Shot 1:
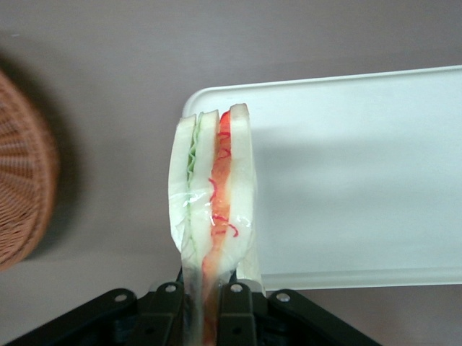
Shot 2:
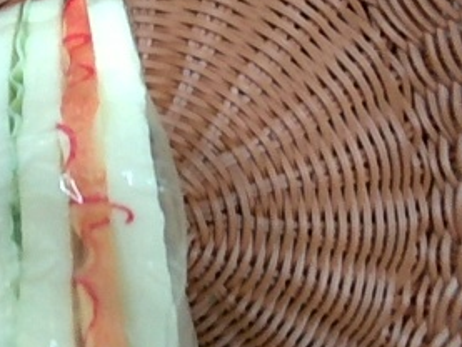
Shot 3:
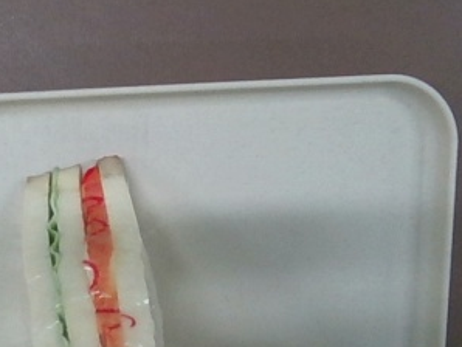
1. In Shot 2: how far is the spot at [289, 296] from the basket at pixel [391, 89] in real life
83 mm
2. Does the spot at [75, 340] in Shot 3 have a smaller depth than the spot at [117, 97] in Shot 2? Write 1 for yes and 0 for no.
0
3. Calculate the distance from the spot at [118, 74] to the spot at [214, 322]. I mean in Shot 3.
131 mm
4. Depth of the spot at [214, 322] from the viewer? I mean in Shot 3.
302 mm
